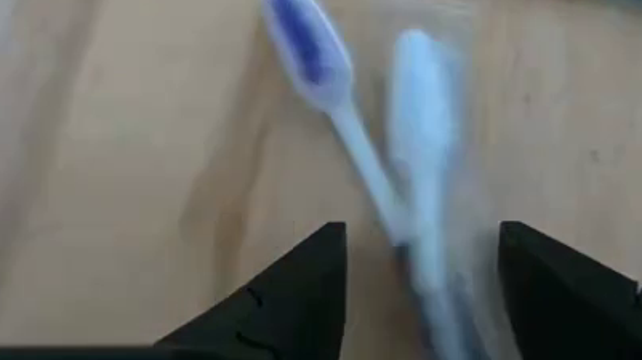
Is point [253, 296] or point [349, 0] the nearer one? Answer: Point [253, 296]
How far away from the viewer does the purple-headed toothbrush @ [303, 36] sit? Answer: 11.3 centimetres
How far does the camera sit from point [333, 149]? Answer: 11.6 centimetres
